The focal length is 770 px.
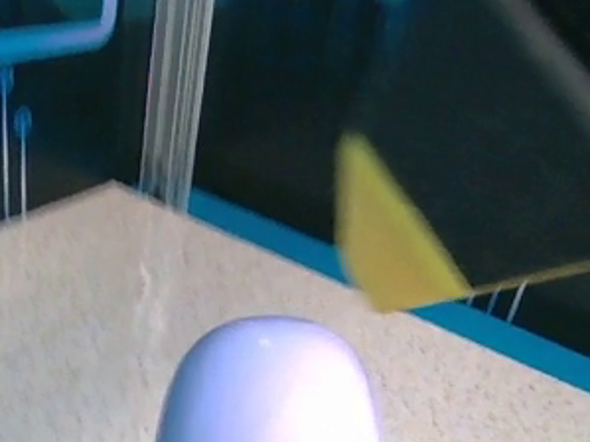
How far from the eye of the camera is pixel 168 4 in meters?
0.706

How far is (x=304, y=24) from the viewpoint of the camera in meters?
0.678

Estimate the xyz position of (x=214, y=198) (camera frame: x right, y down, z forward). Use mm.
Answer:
(-83, -22, 786)

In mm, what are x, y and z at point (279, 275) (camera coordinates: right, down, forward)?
(-14, 46, 642)

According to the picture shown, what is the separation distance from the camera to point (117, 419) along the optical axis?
446mm

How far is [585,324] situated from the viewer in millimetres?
622

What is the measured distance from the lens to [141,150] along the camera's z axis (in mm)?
765

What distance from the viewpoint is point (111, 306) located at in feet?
1.821

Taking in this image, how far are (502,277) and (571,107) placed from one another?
0.027m

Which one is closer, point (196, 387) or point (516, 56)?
point (196, 387)

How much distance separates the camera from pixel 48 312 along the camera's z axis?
532mm

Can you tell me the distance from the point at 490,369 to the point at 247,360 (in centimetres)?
53.8

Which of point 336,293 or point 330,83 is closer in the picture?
point 336,293

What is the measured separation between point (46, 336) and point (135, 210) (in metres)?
0.218

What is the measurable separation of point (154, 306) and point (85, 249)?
0.098m

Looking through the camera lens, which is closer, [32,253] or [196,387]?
[196,387]

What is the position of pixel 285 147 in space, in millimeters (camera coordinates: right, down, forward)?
(-10, -68, 725)

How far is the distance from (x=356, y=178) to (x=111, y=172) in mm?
627

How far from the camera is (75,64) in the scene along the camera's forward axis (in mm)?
649

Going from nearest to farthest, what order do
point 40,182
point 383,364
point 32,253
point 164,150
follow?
point 383,364 < point 32,253 < point 40,182 < point 164,150

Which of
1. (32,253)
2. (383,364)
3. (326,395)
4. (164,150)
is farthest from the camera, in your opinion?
(164,150)

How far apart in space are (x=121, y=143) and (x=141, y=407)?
0.341m

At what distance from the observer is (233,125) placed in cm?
74.7
